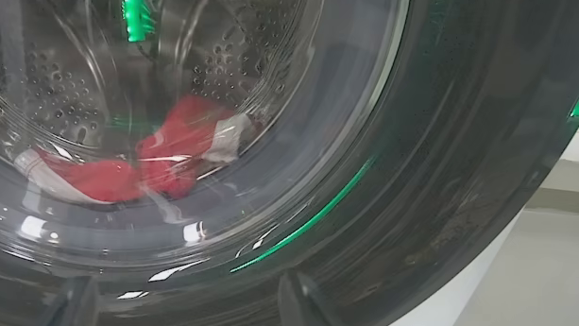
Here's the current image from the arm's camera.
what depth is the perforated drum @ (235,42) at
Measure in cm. 35.5 cm.
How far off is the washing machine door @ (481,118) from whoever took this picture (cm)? 27.8 cm.
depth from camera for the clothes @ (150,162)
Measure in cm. 36.5 cm.
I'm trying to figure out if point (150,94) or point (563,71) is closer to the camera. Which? Point (563,71).
